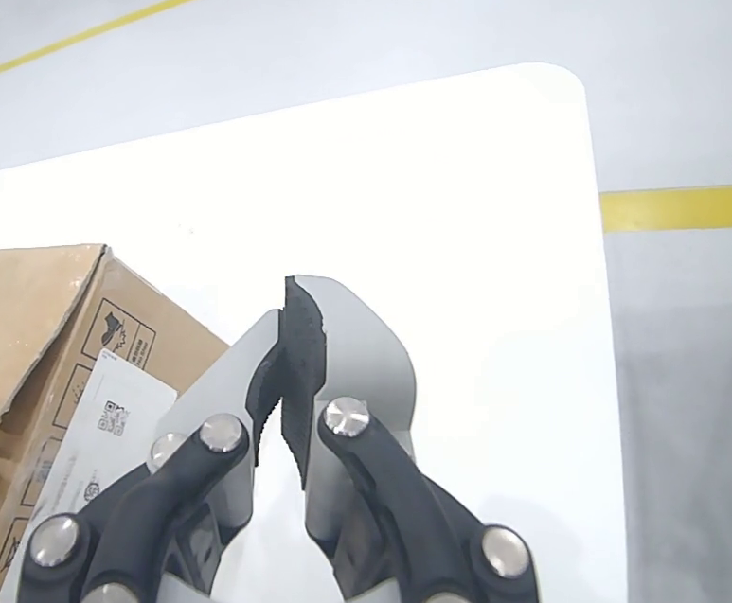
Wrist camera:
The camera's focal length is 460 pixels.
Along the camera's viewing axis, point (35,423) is 7.4 inches out.
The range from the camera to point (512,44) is 51.8 inches.
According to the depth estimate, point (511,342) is 12.5 inches from the camera.
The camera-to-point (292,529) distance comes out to 11.6 inches.
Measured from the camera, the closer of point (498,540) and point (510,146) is point (498,540).
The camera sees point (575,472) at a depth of 10.7 inches.
